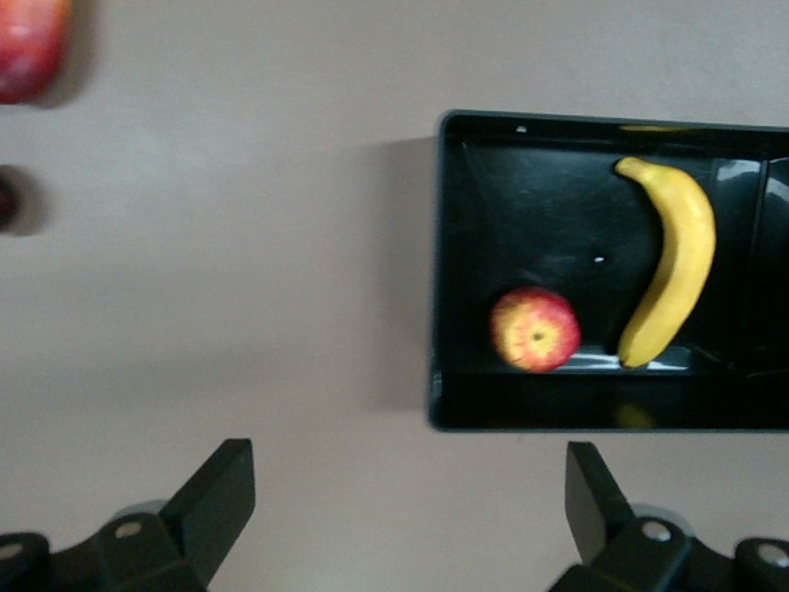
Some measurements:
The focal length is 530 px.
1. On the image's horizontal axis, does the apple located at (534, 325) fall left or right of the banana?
left
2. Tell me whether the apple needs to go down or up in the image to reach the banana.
up
